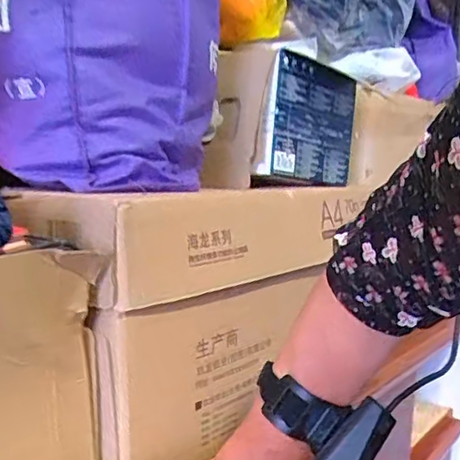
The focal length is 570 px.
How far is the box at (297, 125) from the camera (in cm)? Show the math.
Edges: (284, 47), (285, 185)
Real span ≈ 16.9 cm
Span in pixels = sqrt((285 - 284)^2 + (185 - 47)^2) = 138 px
Distance = focal length * real span / span in pixels = 570 * 16.9 / 138 = 69.8 cm
